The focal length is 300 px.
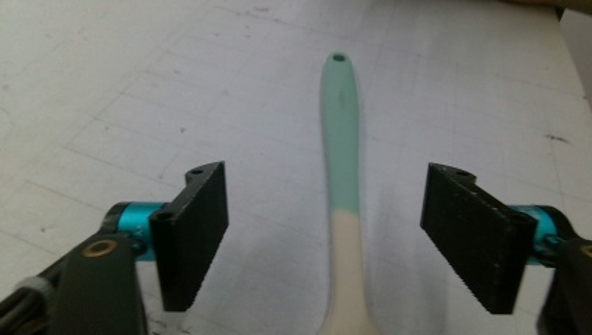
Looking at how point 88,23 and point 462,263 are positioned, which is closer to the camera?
point 462,263

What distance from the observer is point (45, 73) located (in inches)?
6.39

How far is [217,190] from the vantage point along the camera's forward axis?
8.9 cm

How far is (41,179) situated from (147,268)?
2.94 inches

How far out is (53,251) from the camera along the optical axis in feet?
0.353

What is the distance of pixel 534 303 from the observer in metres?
0.102

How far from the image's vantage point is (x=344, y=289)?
105 mm

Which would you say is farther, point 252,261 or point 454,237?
point 252,261

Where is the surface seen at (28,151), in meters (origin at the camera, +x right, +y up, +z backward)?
(-0.118, 0.007, -0.132)

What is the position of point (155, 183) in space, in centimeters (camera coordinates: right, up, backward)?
(-5.9, -0.7, -12.7)

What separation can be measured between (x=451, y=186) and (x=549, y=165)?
102mm

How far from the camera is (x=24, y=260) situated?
105 millimetres

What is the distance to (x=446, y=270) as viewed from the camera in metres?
0.112

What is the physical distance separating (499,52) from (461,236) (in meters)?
0.180

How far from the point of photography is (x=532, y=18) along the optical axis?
0.231m

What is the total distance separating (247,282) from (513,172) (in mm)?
130

